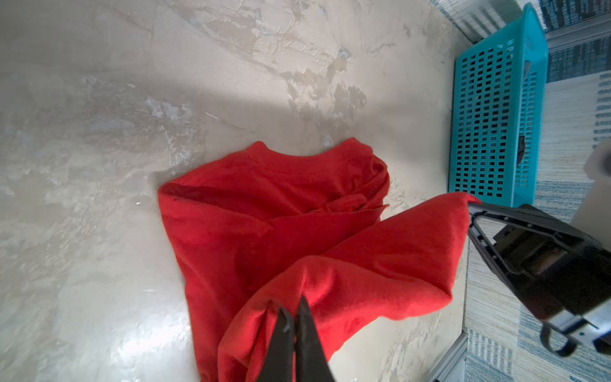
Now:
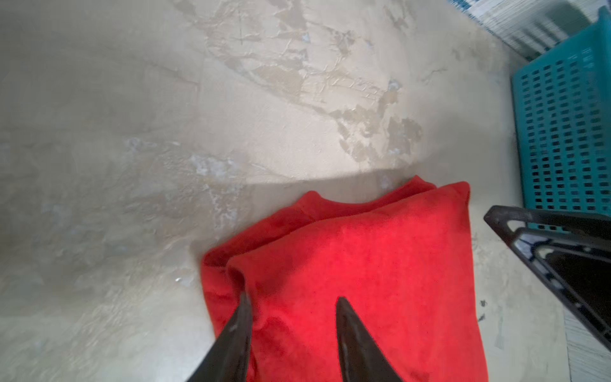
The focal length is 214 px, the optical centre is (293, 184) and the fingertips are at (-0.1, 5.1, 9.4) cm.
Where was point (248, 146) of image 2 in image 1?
[201, 96]
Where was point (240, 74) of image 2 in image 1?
[193, 25]
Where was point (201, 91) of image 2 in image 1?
[155, 38]
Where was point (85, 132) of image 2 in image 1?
[41, 65]
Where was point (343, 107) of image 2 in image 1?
[294, 69]
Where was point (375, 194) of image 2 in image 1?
[318, 150]
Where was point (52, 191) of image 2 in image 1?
[14, 117]
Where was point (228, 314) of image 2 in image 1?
[182, 233]
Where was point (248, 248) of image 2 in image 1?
[201, 184]
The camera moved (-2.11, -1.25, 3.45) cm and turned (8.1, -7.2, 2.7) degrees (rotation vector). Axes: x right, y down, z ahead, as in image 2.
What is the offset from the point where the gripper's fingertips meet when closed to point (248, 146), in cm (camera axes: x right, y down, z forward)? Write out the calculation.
In image 1: (201, 96)
Lens distortion: small
Without the rotation = (201, 96) rotated by (-8.1, 7.2, -2.7) degrees = (232, 136)
Shift in x = 232 - 248 = -16 px
Pixels from centre = 232 - 293 = -61 px
Depth = (focal length · move right - pixels from centre · move ahead) / shift = (214 · (-2.11) - (-61) · 3.45) / (-16) = (-451.54 - (-210.45)) / (-16) = -241.09 / (-16) = 15.1 cm
Right of the camera ≈ -3.2 cm
Down from the camera ≈ -2.5 cm
Offset = (right, down, depth) - fingertips = (-3.2, -2.5, 15.1) - (-0.1, 5.1, 9.4) = (-3.1, -7.6, 5.7) cm
Would closing now pinch that exact spot? no
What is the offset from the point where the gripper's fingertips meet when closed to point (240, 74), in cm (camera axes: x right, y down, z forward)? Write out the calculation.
In image 1: (193, 25)
Lens distortion: small
Without the rotation = (193, 25) rotated by (-8.1, 7.2, -2.7) degrees = (225, 77)
Shift in x = 225 - 240 = -15 px
Pixels from centre = 225 - 293 = -68 px
Depth = (focal length · move right - pixels from centre · move ahead) / shift = (214 · (-2.11) - (-68) · 3.45) / (-15) = (-451.54 - (-234.6)) / (-15) = -216.94 / (-15) = 14.5 cm
Right of the camera ≈ -3.6 cm
Down from the camera ≈ -7.0 cm
Offset = (right, down, depth) - fingertips = (-3.6, -7.0, 14.5) - (-0.1, 5.1, 9.4) = (-3.5, -12.1, 5.1) cm
Would closing now pinch that exact spot? no
